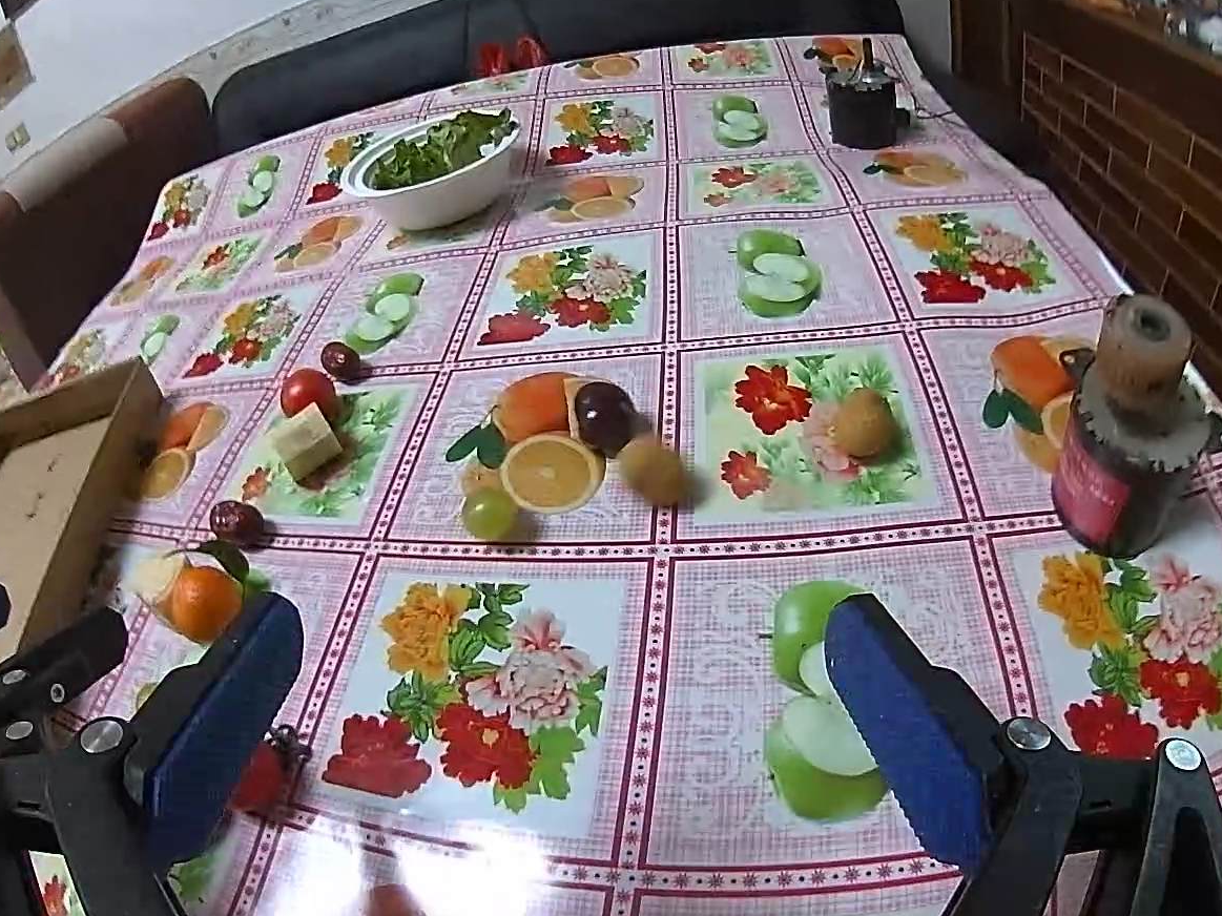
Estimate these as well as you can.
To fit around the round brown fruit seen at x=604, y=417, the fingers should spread 1 inch.
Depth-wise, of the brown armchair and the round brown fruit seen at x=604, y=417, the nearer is the round brown fruit.
